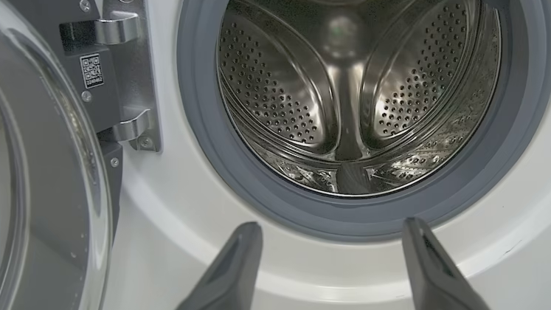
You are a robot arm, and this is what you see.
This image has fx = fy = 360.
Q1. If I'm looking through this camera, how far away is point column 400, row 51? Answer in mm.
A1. approx. 574 mm

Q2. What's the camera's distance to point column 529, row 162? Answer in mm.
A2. approx. 322 mm

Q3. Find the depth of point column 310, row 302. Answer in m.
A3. approx. 0.405 m

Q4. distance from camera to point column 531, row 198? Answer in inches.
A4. approx. 13.4 in

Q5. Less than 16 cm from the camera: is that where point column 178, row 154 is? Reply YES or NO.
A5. NO

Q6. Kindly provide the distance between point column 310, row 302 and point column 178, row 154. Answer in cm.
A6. approx. 21.4 cm

